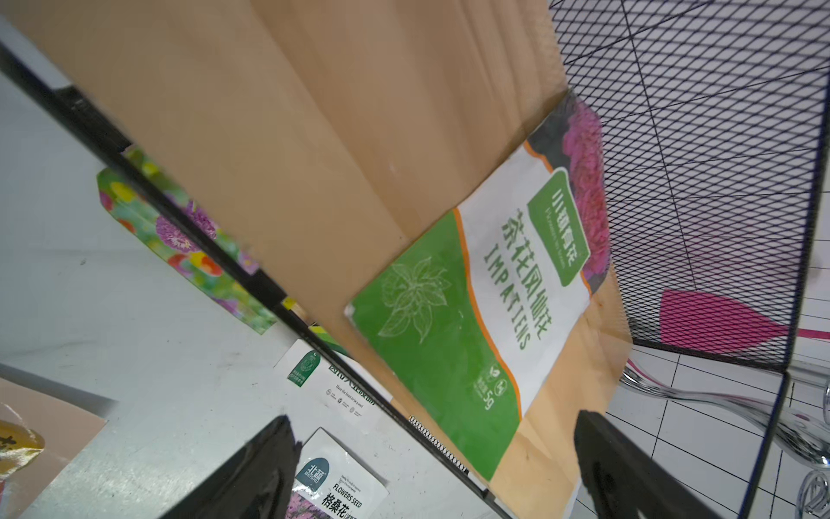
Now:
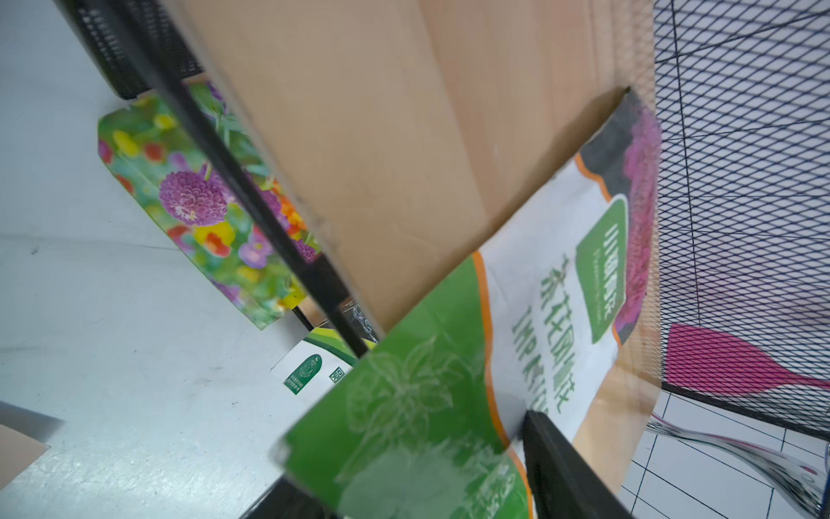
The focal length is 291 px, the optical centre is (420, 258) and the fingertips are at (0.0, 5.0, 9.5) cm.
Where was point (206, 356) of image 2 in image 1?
[224, 346]
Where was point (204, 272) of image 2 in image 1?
[203, 291]
